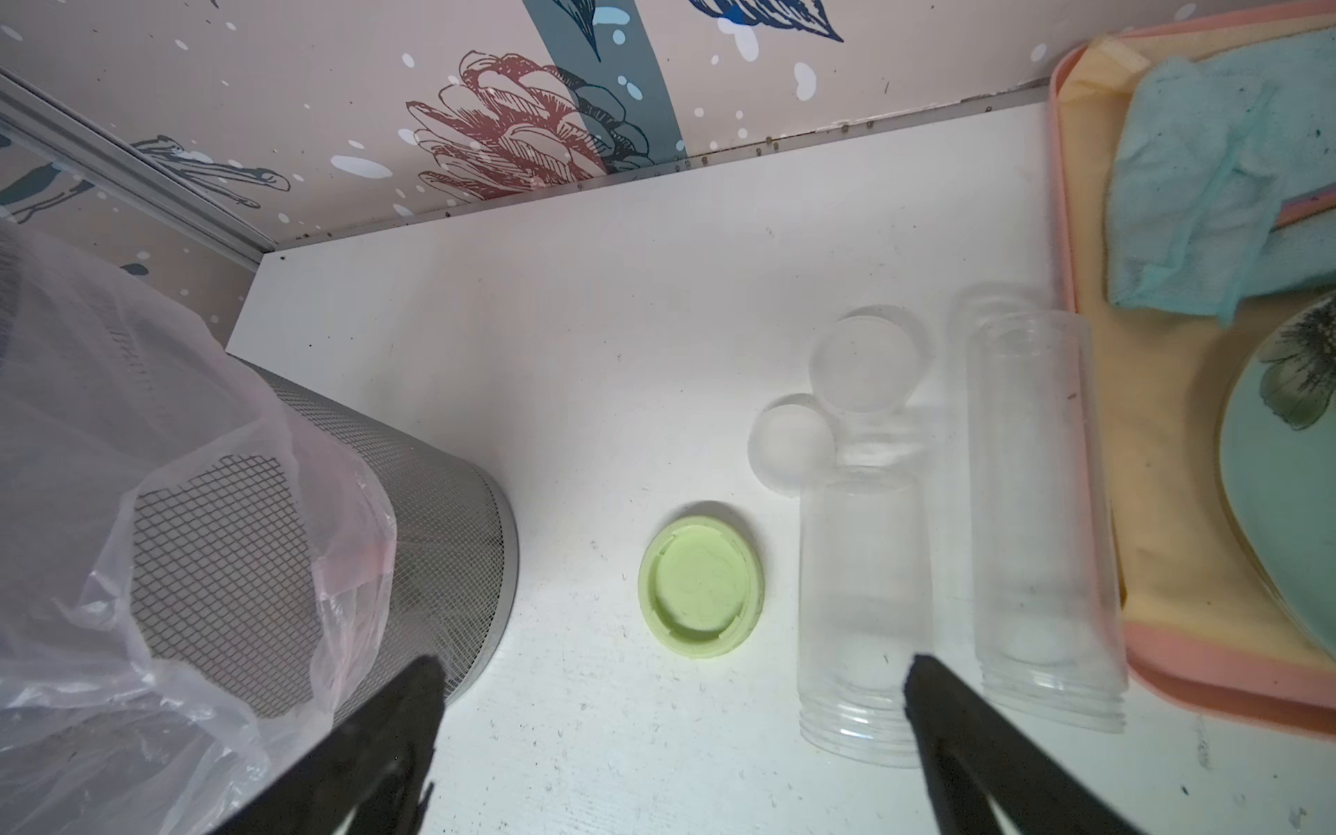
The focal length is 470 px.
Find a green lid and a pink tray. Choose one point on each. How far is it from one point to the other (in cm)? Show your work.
Green lid: at (702, 584), depth ≈ 30.1 cm
Pink tray: at (1227, 682), depth ≈ 21.3 cm
Difference in the image plane ≈ 23.3 cm
Depth difference = 30.1 − 21.3 = 8.8 cm
Distance = √(difference in the image plane² + depth difference²) = √(23.3² + 8.8²) = 24.9 cm
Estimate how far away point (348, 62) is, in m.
0.421
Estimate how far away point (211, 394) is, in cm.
16.6
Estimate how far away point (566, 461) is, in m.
0.371
